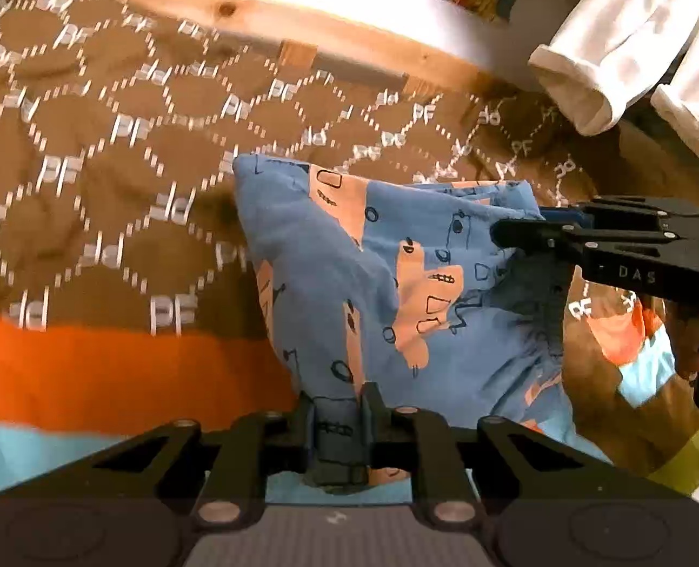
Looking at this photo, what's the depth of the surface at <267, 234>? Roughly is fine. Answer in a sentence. The surface at <267, 234> sits 18cm from the camera.
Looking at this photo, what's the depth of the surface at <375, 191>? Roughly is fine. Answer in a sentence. The surface at <375, 191> sits 22cm from the camera.
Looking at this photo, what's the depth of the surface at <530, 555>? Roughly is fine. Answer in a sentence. The surface at <530, 555> sits 4cm from the camera.
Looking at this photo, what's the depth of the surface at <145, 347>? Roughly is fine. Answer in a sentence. The surface at <145, 347> sits 21cm from the camera.
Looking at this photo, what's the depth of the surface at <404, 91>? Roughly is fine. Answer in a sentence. The surface at <404, 91> sits 54cm from the camera.
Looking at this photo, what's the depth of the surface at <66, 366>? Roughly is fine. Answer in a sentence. The surface at <66, 366> sits 18cm from the camera.
